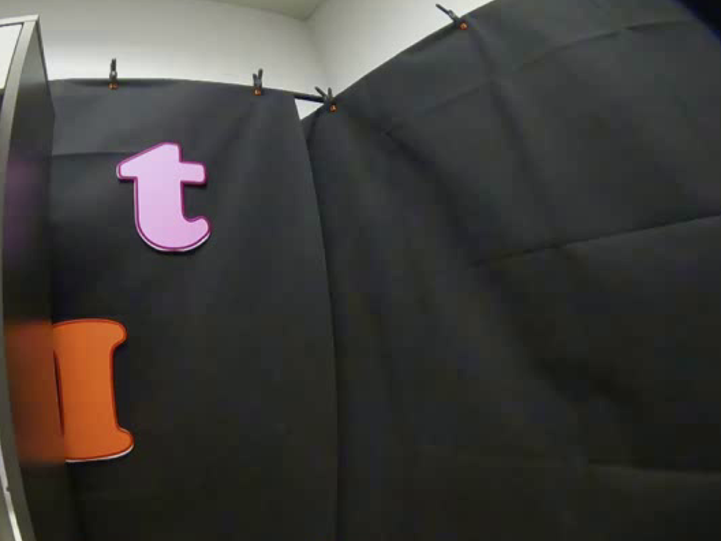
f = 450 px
how far away is the point at (303, 493) from the camera in this shot
37.6cm.
For this image, is the point at (123, 208) less than 80cm away from the camera?
Yes.
Check whether the distance from the camera to the point at (537, 521) exceeds 20cm.
Yes.
Tell me whether the point at (398, 185) is closer to the camera than the point at (418, 463).
No.
Estimate the distance from the camera to the point at (171, 112).
40.2cm.
The point at (131, 187) is how far from the point at (123, 208)?
2.5cm.
Estimate depth: the point at (131, 187).
35.3cm.
